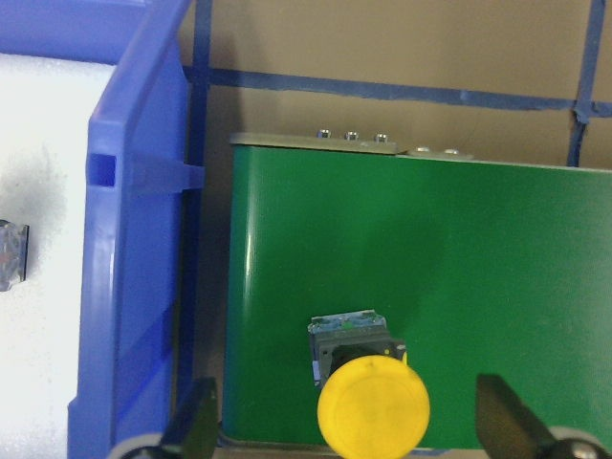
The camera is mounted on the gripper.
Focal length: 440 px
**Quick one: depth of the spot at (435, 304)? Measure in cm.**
Estimated at 22.8 cm.

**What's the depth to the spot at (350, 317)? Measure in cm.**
I'd say 22.7 cm.

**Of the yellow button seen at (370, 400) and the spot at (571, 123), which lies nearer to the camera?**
I'd say the yellow button seen at (370, 400).

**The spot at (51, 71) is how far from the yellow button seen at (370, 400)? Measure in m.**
Just about 0.244 m.

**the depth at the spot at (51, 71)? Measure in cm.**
I'd say 25.0 cm.

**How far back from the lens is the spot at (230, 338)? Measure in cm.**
Around 23.0 cm.

